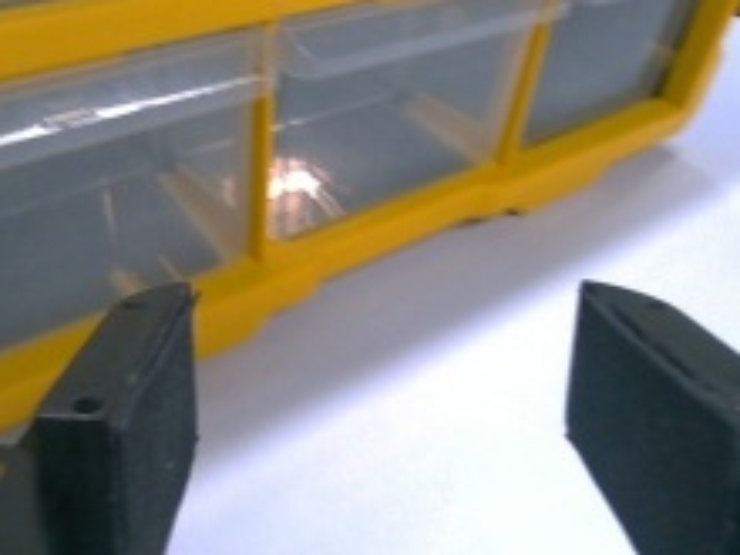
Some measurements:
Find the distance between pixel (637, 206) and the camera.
34.8 cm
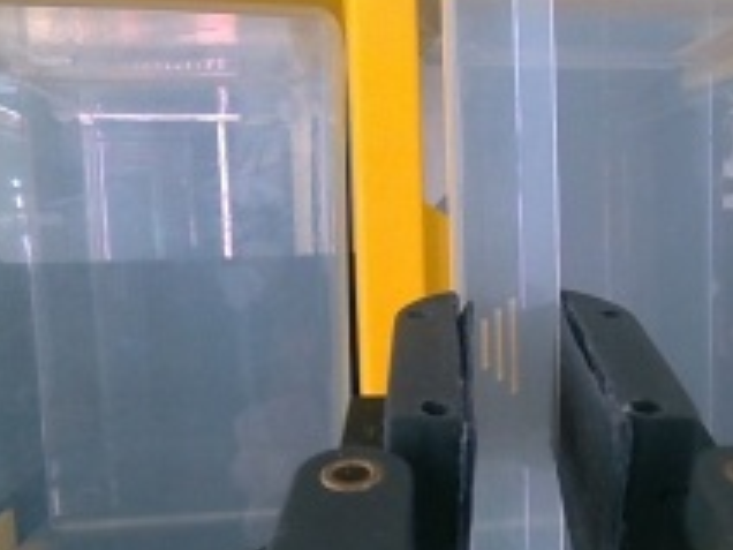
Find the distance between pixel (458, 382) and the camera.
7.9 cm
